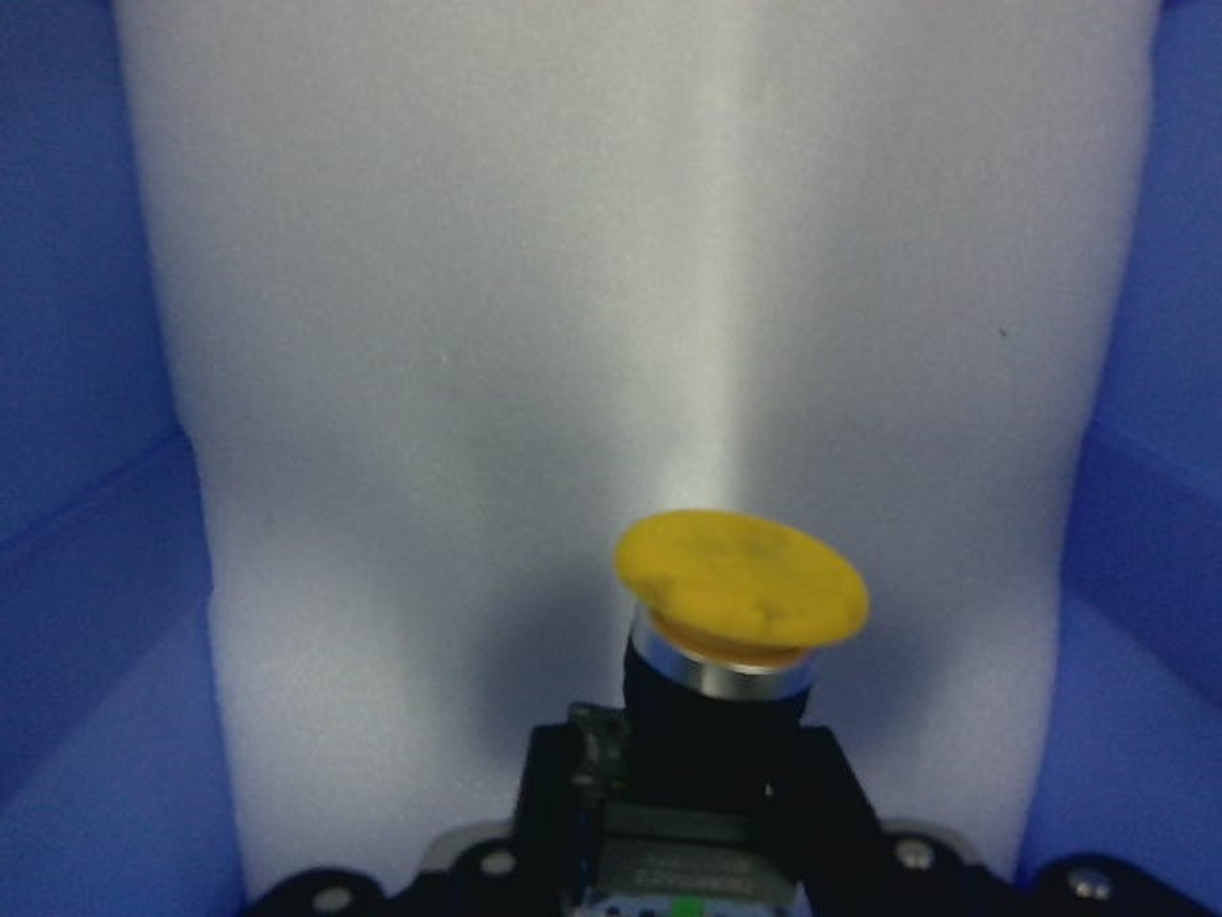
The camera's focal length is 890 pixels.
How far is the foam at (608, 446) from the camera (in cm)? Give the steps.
Physical span: about 16.8 cm
Edges: (197, 446), (1075, 446)
Apparent span = 1075 - 197 = 878 px
Depth = focal length * physical span / apparent span = 890 * 16.8 / 878 = 17.0 cm
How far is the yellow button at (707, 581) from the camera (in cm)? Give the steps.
Physical span: about 4.1 cm
Edges: (615, 563), (868, 614)
Apparent span = sqrt((868 - 615)^2 + (614 - 563)^2) = 258 px
Depth = focal length * physical span / apparent span = 890 * 4.1 / 258 = 14.1 cm
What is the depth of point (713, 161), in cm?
15.4
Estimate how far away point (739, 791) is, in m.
0.134
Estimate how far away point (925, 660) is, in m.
0.185
